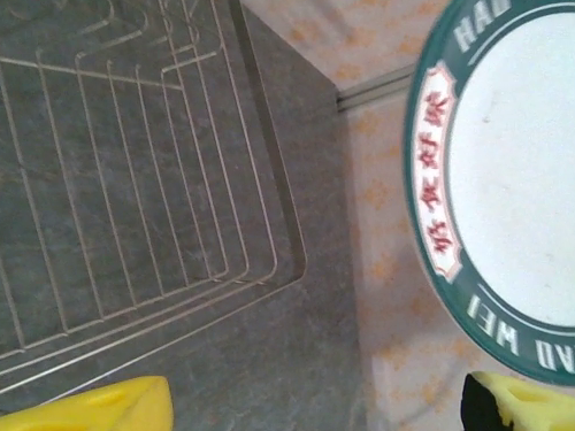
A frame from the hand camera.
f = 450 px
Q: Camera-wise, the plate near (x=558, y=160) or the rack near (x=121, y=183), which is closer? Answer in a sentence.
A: Looking at the plate near (x=558, y=160) and the rack near (x=121, y=183), the camera sits closer to the plate.
